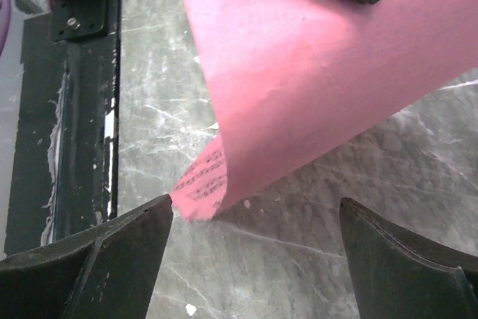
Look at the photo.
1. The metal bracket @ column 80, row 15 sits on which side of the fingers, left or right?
left
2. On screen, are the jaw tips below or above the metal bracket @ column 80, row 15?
below
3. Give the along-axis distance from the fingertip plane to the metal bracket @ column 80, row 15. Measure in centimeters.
29.5 centimetres
